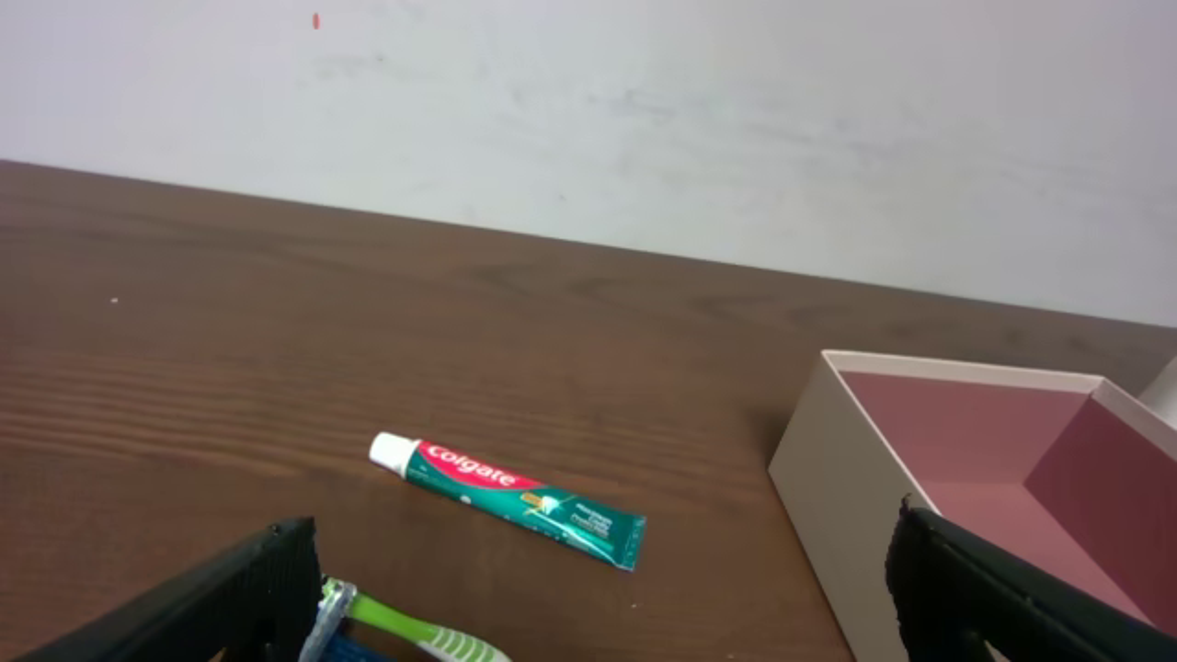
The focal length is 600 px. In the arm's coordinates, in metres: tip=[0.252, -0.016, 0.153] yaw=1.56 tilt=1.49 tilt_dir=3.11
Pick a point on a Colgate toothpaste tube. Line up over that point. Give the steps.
Colgate toothpaste tube: pixel (506, 499)
Where the gripper would land: below the picture
Gap right in the picture: about -0.013 m
Gap up in the picture: about 0.149 m
Picture right, in the arm's axes = (cos(yaw), sin(yaw)) = (cos(1.56), sin(1.56)) = (0.011, 1.000)
Picture up, in the arm's axes = (-sin(yaw), cos(yaw)) = (-1.000, 0.011)
Move = gap right * picture right + gap up * picture up = -0.013 * (0.011, 1.000) + 0.149 * (-1.000, 0.011) = (-0.149, -0.011) m
Goal = tip + move = (0.252, -0.016) + (-0.149, -0.011) = (0.103, -0.027) m
Distance to move = sqrt((-0.149)^2 + (-0.011)^2) = 0.149 m
Lined up before moving (within 0.02 m)? 0.149 >= 0.02, so no
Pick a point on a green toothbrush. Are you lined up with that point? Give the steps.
Green toothbrush: pixel (416, 631)
Where the gripper would land: below the picture
Gap right in the picture: about -0.040 m
Gap up in the picture: about 0.079 m
Picture right, in the arm's axes = (cos(yaw), sin(yaw)) = (cos(1.56), sin(1.56)) = (0.011, 1.000)
Picture up, in the arm's axes = (-sin(yaw), cos(yaw)) = (-1.000, 0.011)
Move = gap right * picture right + gap up * picture up = -0.040 * (0.011, 1.000) + 0.079 * (-1.000, 0.011) = (-0.079, -0.039) m
Goal = tip + move = (0.252, -0.016) + (-0.079, -0.039) = (0.173, -0.055) m
Distance to move = sqrt((-0.079)^2 + (-0.039)^2) = 0.088 m
Lined up (within 0.02 m)? 0.088 >= 0.02, so no
